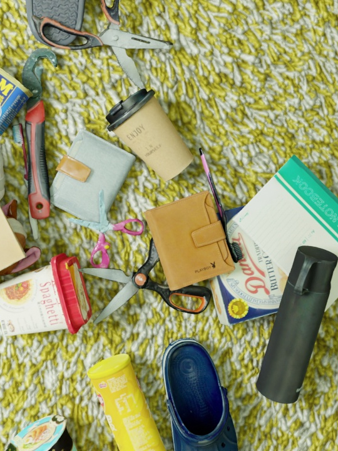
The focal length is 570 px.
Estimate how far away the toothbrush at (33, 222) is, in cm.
91.0
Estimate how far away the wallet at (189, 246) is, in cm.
88.6
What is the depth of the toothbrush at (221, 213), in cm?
89.8
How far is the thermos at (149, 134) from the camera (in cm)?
89.7
